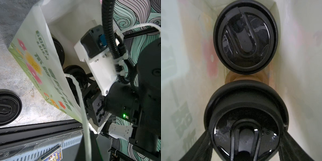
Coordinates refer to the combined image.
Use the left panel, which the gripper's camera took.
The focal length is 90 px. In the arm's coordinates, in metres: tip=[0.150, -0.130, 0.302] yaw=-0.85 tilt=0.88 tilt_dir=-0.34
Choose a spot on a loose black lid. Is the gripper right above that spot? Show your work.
Loose black lid: pixel (0, 108)
Where the gripper would land: (20, 94)
Gap right in the picture ≈ -0.050 m
Gap up in the picture ≈ -0.027 m
Picture right, in the arm's axes = (cos(yaw), sin(yaw)) = (cos(-0.85), sin(-0.85)) = (0.660, -0.751)
Picture up, in the arm's axes = (-sin(yaw), cos(yaw)) = (0.751, 0.660)
Move = gap right × picture right + gap up × picture up = -0.050 × (0.660, -0.751) + (-0.027) × (0.751, 0.660) = (-0.053, 0.020) m
Target = tip + move = (0.150, -0.130) + (-0.053, 0.020) = (0.097, -0.110) m
Length of the move = √((-0.053)² + 0.020²) = 0.057 m
Lined up (within 0.02 m)? 0.057 ≥ 0.02, so no
